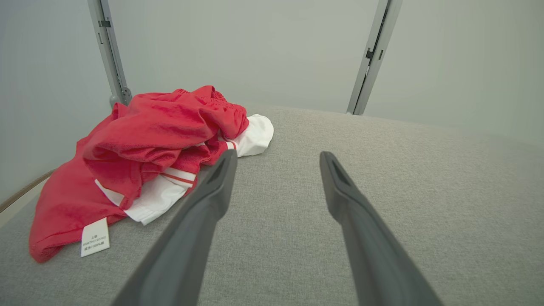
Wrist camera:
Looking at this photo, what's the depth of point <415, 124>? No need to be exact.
20 inches

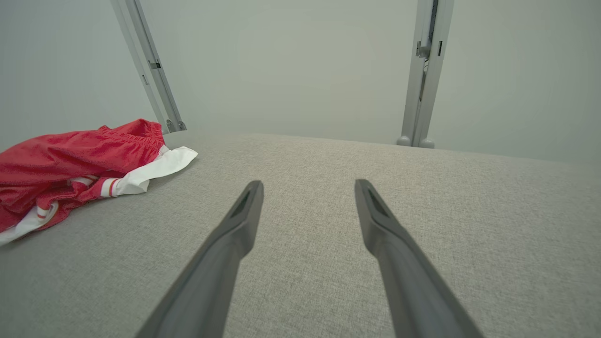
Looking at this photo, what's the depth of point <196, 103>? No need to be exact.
39 inches

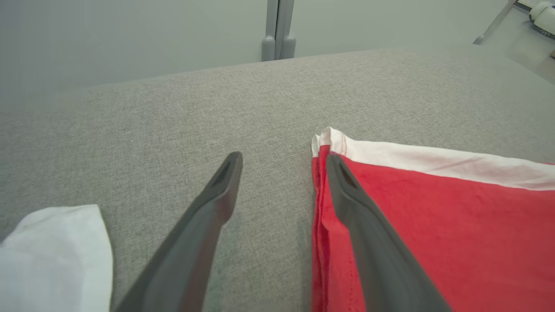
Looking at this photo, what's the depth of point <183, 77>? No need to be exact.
10 inches

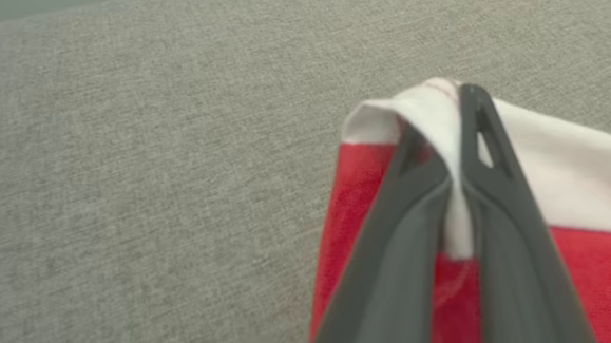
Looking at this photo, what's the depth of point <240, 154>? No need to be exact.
7 inches

